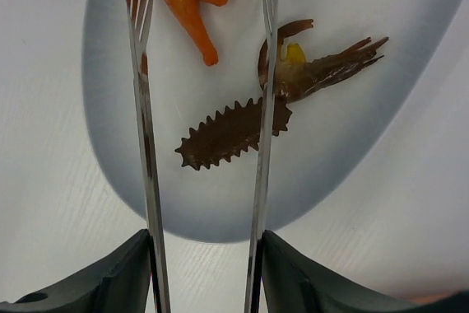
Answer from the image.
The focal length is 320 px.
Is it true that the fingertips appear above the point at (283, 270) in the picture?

Yes.

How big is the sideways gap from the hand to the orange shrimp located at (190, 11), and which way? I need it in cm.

Should be 0.9 centimetres to the left.

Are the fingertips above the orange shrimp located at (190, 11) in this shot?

No.

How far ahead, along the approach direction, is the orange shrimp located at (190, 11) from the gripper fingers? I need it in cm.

That'd be 12.3 centimetres.

